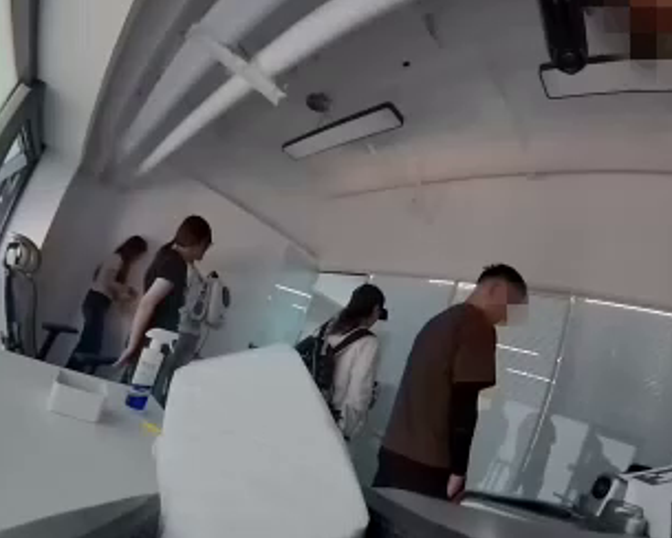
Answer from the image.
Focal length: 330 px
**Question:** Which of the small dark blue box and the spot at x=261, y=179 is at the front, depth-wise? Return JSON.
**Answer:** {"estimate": null}

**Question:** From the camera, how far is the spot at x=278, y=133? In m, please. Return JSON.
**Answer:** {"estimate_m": 3.75}

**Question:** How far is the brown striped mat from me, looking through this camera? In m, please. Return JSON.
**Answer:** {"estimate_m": null}

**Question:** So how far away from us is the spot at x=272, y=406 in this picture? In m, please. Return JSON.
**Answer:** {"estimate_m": 0.09}

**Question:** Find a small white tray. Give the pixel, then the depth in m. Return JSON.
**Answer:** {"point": [76, 397], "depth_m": 0.52}

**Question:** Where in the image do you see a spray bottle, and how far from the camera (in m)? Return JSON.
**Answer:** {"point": [150, 356], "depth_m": 0.76}

